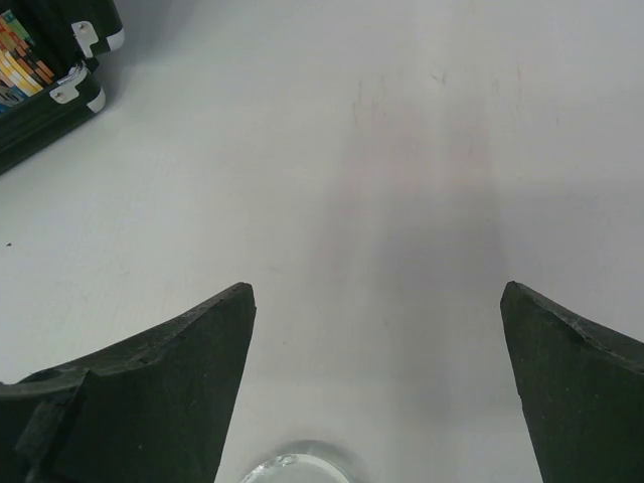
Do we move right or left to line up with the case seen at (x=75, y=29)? Left.
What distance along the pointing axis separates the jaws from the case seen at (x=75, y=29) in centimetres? About 18.3 centimetres.
